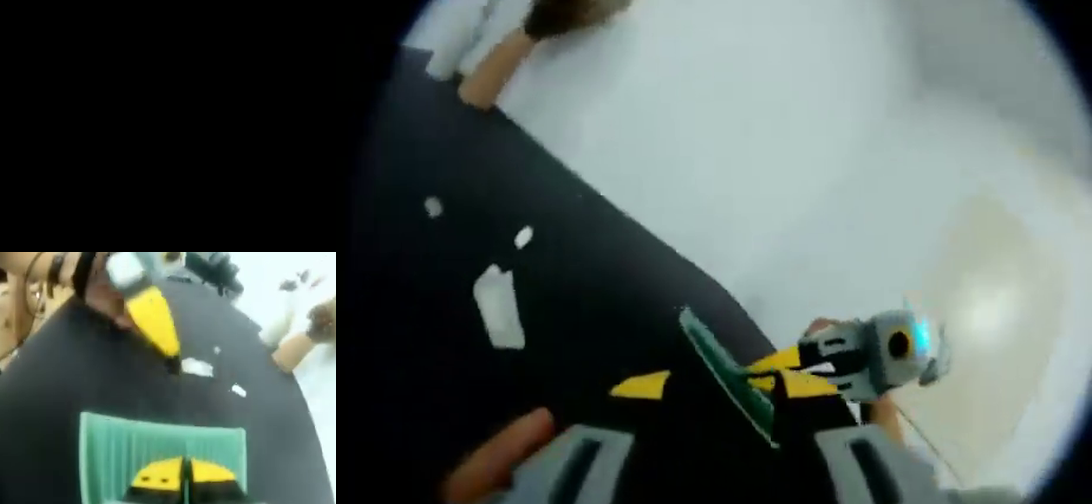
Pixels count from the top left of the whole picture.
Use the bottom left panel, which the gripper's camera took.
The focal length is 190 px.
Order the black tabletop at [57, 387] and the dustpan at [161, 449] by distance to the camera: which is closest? dustpan
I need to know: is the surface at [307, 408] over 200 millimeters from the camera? yes
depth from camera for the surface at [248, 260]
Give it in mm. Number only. 1316
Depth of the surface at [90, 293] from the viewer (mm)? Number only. 196
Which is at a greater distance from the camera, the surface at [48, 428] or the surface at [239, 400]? surface at [239, 400]
